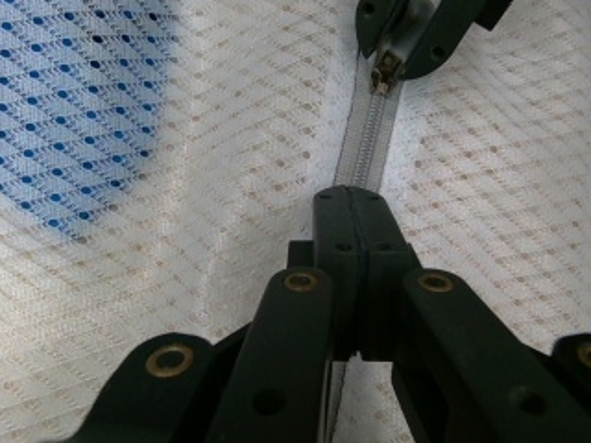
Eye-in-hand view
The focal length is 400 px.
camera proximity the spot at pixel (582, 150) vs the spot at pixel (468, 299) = spot at pixel (468, 299)
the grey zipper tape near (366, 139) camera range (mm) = 118
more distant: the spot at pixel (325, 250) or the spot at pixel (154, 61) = spot at pixel (154, 61)
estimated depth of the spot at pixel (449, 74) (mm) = 123
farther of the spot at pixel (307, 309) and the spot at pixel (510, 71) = spot at pixel (510, 71)
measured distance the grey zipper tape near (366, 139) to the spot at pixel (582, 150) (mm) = 67
